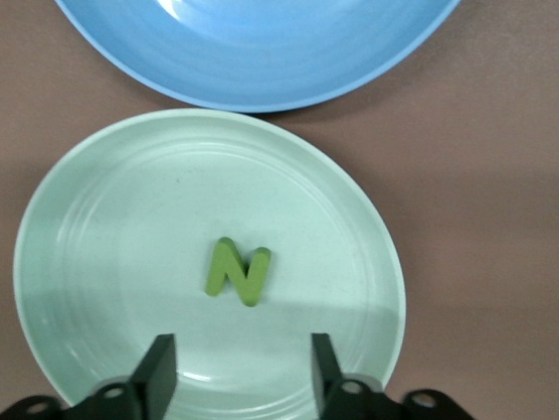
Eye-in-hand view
camera-to-point 329,143 minus camera-to-point 157,408 in millimeters?
by 65 mm

Quick one: point 30,150 nearer the lens than point 271,134? (Y/N)
N

Please report how much more distance separates the camera from point 108,335 than from point 314,206. (Unit: millimeters)
About 30 mm further away.

